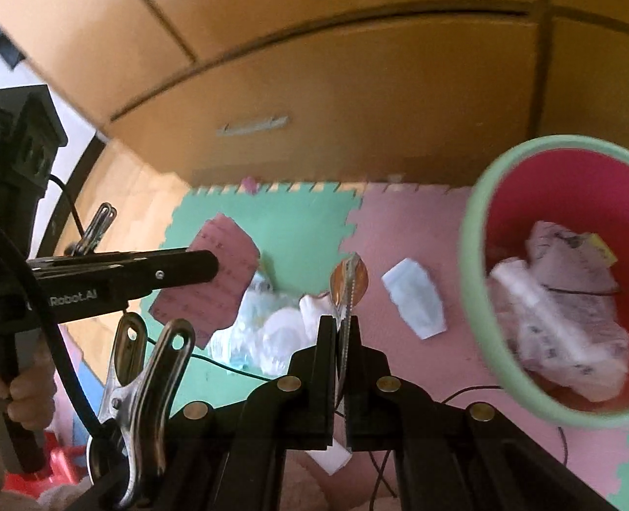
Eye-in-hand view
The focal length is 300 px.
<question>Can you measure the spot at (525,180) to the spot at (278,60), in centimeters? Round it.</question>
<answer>29</answer>
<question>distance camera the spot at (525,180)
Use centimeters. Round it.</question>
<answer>22</answer>
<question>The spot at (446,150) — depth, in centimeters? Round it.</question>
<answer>36</answer>
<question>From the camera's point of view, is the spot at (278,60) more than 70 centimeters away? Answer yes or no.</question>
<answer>no</answer>
